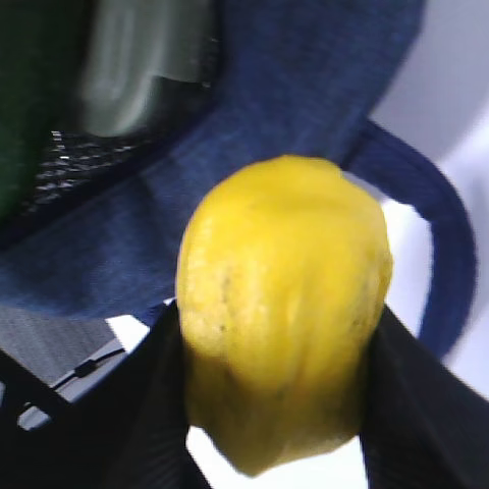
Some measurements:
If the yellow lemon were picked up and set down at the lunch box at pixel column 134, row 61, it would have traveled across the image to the left.
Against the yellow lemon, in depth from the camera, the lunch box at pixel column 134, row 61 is farther.
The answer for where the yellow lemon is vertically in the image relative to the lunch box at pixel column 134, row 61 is down.
